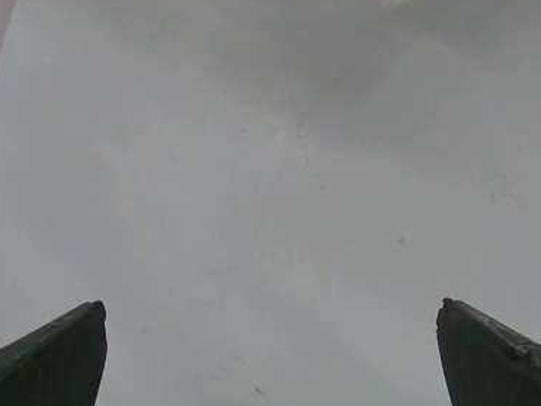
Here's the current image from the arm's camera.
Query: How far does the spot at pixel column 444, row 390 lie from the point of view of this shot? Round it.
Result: about 0.37 m
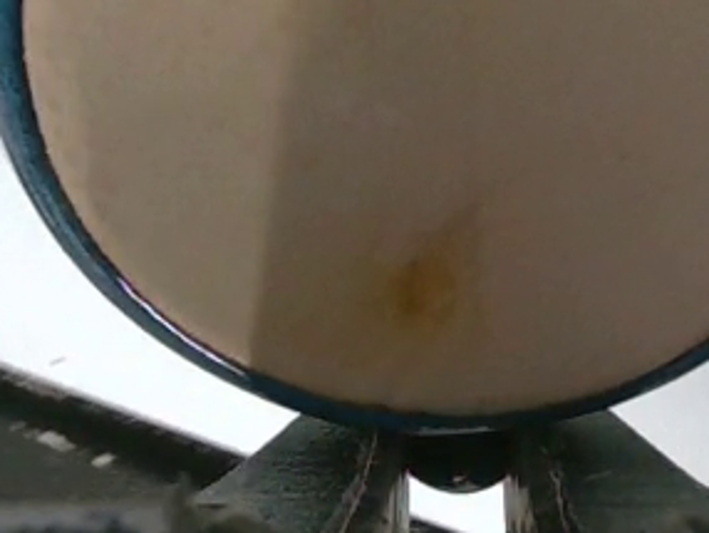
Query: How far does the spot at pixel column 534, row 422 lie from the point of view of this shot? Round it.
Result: about 0.09 m
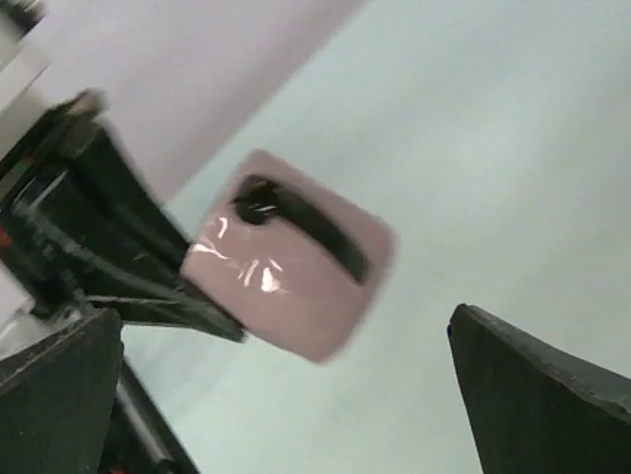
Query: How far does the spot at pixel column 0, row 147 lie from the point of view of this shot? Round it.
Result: about 0.22 m
